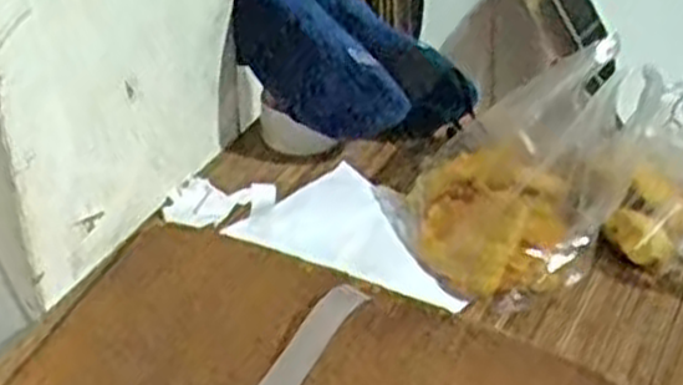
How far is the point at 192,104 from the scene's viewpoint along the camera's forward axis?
0.96 meters

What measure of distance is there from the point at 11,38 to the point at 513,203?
44.8 cm

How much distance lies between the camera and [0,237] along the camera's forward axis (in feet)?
2.60

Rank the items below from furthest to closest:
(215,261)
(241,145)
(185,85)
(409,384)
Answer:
(241,145) → (185,85) → (215,261) → (409,384)

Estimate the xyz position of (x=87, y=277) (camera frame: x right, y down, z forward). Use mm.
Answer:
(-221, 74, 851)

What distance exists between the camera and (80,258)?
0.85m

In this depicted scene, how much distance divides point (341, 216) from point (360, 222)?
0.02 meters

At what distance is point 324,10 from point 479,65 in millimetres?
1062

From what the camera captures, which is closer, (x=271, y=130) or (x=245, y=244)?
(x=245, y=244)

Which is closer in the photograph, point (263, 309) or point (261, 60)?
point (263, 309)

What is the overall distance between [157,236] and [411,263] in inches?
9.02

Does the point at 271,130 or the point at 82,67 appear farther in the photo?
the point at 271,130

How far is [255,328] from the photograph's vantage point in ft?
2.62

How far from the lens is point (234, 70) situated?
3.292ft

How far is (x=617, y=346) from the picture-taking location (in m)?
0.82

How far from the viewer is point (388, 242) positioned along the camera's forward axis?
2.996ft

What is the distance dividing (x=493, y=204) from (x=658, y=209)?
163mm

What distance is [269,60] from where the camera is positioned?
979 mm

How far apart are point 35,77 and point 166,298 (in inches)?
8.32

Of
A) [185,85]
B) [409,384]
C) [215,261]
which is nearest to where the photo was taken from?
[409,384]

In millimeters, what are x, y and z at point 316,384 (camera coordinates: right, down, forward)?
(-19, 144, 744)

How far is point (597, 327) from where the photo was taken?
83.2 cm

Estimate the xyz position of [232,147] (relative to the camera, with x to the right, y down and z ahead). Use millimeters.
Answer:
(-116, -47, 1040)
